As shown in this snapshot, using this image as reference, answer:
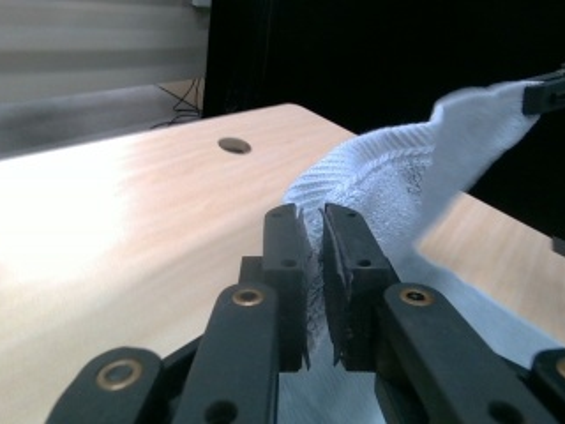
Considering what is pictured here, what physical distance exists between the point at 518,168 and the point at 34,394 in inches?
48.52

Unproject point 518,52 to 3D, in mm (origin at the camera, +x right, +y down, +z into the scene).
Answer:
(622, -422, 1019)

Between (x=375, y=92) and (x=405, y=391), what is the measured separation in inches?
52.75

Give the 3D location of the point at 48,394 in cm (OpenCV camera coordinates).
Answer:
(-14.6, 11.4, 23.4)

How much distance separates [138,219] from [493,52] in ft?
3.540

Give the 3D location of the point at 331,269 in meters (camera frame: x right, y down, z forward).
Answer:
(0.011, 0.014, 0.092)

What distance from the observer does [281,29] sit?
4.764 feet

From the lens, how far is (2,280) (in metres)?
0.290

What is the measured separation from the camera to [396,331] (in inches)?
2.51

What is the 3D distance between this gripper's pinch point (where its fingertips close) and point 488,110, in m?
0.234

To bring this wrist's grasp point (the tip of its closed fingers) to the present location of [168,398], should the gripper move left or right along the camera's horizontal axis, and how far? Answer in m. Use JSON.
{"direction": "left", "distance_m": 0.025}

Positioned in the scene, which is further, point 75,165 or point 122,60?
point 122,60

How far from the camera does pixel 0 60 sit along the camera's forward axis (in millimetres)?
1229

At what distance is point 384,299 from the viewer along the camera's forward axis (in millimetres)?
71

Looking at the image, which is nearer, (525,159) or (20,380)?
(20,380)

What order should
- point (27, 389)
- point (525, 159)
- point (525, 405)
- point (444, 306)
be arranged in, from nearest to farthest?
point (525, 405), point (444, 306), point (27, 389), point (525, 159)

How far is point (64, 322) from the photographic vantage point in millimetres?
275

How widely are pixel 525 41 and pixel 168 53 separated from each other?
4.591 ft

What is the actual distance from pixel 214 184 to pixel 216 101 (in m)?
1.209

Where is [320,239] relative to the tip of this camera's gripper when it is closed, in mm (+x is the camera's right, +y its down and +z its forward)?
(4, 1, 1)

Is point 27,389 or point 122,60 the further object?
point 122,60

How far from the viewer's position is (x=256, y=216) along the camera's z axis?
1.438ft

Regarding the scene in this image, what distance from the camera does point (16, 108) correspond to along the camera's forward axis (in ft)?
5.666

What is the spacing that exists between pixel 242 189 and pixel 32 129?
5.218 feet

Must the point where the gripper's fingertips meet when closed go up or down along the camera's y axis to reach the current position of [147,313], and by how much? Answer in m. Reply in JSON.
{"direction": "down", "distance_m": 0.072}

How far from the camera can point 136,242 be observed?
357mm

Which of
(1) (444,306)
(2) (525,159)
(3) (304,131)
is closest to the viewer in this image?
(1) (444,306)
